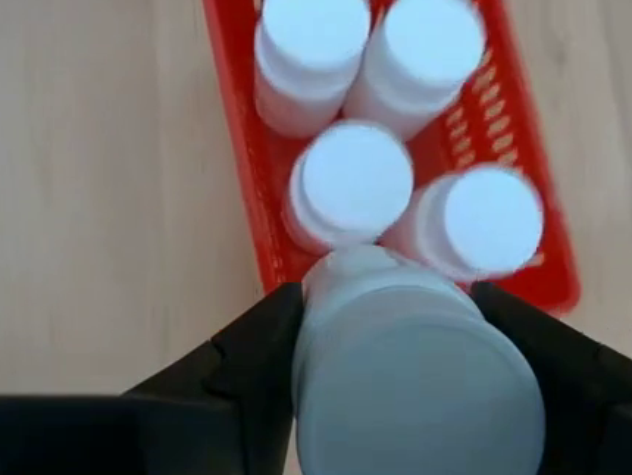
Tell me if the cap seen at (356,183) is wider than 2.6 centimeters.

yes

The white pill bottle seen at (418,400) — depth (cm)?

7.2 centimeters

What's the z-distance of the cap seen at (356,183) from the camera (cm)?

15.7 centimeters

